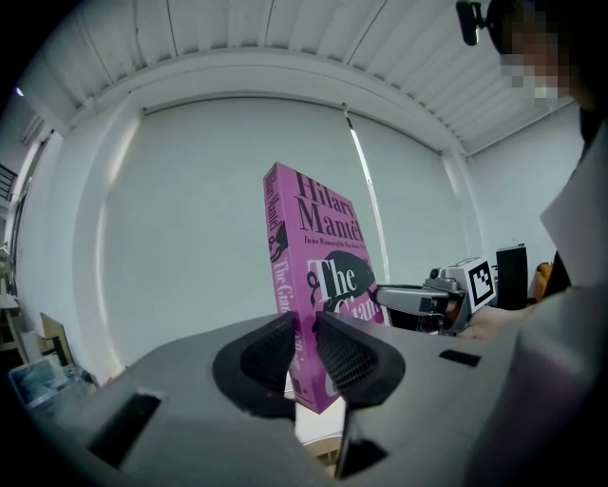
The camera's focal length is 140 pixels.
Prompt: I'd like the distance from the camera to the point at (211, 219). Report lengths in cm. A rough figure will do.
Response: 61 centimetres

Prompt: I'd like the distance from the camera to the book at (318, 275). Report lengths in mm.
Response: 126 millimetres

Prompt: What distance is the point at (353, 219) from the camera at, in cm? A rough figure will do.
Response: 19 centimetres

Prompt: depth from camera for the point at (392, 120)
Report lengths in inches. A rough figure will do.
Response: 42 inches

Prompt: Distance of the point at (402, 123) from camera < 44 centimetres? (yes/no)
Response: No

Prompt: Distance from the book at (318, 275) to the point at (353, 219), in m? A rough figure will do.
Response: 0.11 metres

